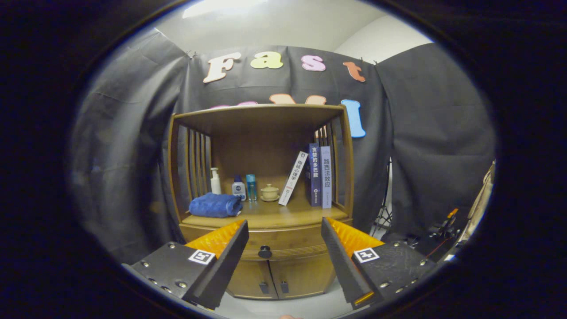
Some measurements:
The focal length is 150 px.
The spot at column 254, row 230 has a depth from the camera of 35.8 cm.
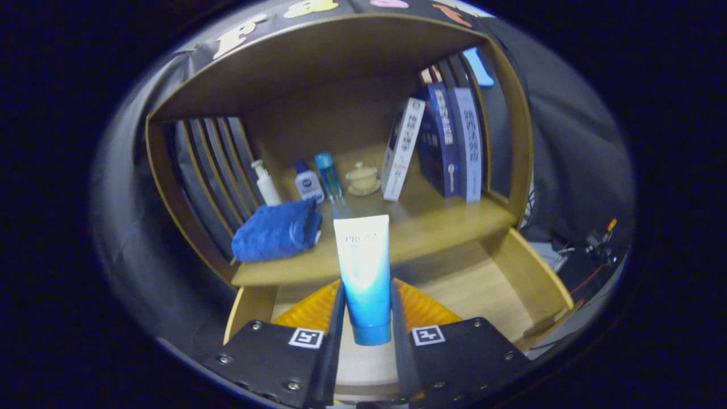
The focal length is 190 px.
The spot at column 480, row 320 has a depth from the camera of 6.1 cm.
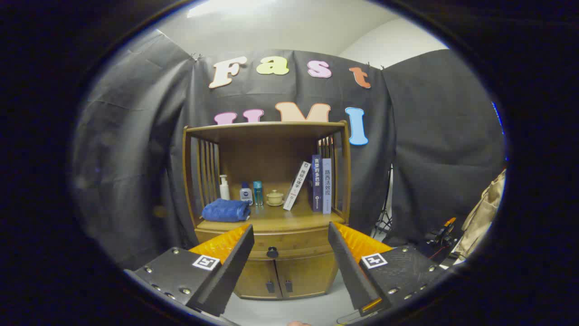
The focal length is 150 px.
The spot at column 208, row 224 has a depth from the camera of 43.5 cm.
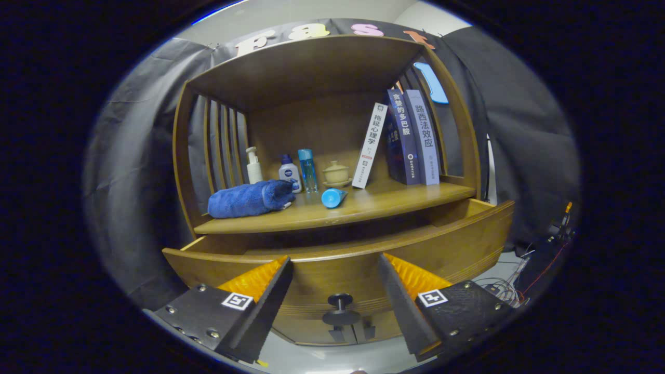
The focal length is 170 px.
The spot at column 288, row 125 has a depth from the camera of 52.9 cm.
